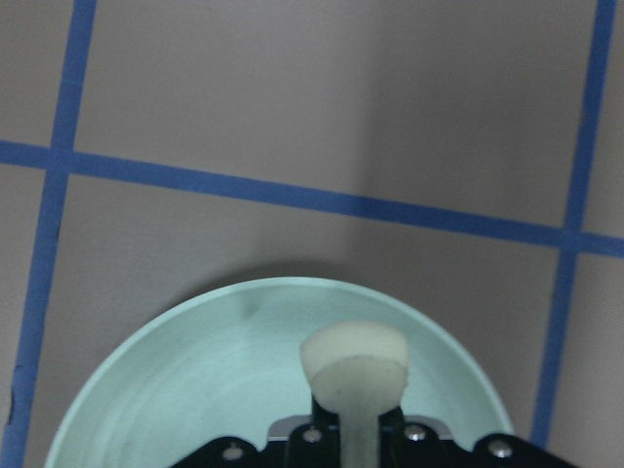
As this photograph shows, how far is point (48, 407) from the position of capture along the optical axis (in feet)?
0.657

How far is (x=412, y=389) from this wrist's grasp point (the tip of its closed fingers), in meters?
0.060

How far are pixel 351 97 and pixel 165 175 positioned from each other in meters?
0.092

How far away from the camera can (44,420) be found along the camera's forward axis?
20.0 centimetres

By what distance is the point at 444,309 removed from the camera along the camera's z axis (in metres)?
0.213

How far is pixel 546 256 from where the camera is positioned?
0.712 feet

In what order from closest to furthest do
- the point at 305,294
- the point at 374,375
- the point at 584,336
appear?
the point at 374,375
the point at 305,294
the point at 584,336

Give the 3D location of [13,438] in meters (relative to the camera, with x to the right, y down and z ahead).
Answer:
(-0.135, 0.091, 0.199)

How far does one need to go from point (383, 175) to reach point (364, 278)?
0.049 m

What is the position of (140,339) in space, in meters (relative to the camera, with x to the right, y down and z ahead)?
(-0.071, 0.043, 0.182)

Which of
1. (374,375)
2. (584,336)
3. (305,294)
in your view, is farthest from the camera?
(584,336)

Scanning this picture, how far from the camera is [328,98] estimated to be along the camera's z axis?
208 millimetres

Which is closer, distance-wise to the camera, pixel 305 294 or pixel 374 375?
pixel 374 375

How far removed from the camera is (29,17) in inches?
7.80

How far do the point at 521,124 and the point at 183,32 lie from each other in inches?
6.40

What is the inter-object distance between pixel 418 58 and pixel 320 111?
5.3 cm

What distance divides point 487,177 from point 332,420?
142 millimetres

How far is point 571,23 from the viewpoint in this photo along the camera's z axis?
0.707 feet

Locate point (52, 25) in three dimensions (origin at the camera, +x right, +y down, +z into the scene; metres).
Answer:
(-0.117, -0.092, 0.199)

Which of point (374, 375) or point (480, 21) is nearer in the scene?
point (374, 375)

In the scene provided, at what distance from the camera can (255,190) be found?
8.08 inches

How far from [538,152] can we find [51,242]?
0.750ft

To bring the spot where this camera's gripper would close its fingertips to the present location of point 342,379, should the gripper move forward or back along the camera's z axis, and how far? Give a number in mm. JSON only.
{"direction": "back", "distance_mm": 20}

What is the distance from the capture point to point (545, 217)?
0.217 metres

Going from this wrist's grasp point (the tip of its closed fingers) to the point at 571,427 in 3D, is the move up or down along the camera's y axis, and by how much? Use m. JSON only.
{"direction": "down", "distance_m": 0.036}

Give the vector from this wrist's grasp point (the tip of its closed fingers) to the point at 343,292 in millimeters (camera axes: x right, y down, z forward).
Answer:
(0, -34, 30)
